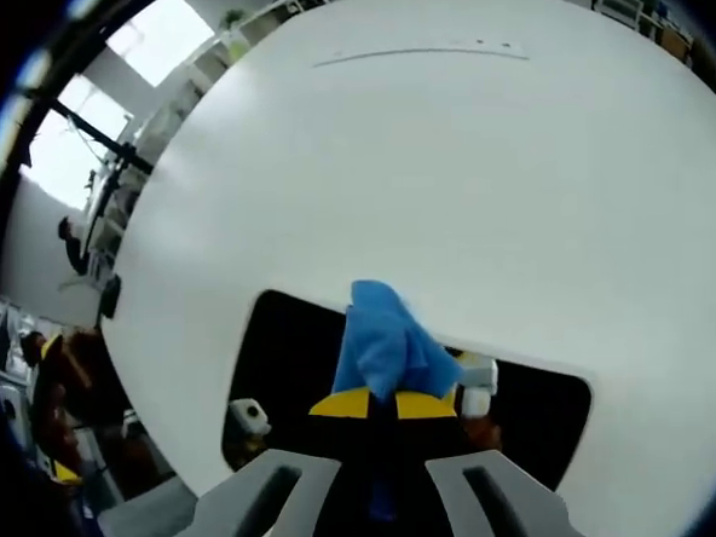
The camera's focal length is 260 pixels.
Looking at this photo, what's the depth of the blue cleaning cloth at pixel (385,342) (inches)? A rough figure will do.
4
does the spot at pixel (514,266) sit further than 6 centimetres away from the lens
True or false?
True
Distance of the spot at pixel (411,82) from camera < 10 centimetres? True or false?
False
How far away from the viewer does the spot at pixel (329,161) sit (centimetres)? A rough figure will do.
20
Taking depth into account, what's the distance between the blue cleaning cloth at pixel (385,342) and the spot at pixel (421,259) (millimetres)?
62
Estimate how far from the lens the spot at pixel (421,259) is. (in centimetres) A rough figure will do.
15
